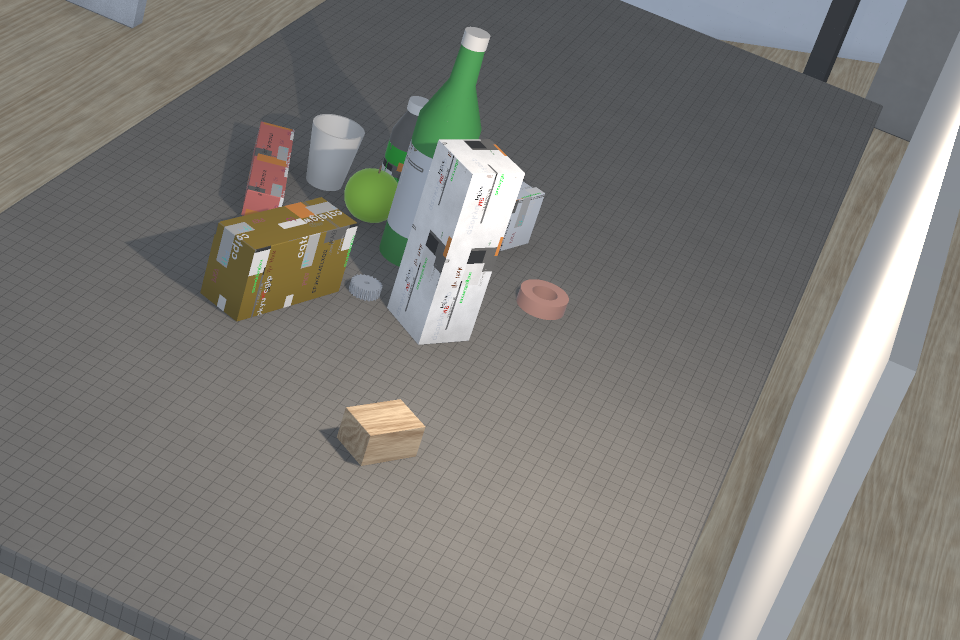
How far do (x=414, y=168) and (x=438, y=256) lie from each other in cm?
17.2

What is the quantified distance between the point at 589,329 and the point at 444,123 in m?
0.310

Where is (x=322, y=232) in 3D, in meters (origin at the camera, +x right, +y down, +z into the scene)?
(-0.175, -0.097, 2.060)

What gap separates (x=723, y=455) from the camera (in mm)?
2084

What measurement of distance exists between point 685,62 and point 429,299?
46.79 inches

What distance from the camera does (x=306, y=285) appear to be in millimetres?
2091

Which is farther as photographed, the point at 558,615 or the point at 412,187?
the point at 412,187

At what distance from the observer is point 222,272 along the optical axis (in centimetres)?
202.6

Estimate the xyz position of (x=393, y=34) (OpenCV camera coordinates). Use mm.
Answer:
(-133, -439, 2853)

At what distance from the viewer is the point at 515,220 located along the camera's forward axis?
233.3 centimetres

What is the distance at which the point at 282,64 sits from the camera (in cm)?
264.1

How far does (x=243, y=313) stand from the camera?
79.92 inches

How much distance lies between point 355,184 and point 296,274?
0.814 ft

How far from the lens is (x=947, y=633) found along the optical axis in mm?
2995

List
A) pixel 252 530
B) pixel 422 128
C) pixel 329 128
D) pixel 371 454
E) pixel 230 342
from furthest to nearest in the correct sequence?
pixel 329 128 > pixel 422 128 > pixel 230 342 > pixel 371 454 > pixel 252 530

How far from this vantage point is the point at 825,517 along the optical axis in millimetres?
1333

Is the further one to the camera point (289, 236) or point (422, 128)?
point (422, 128)
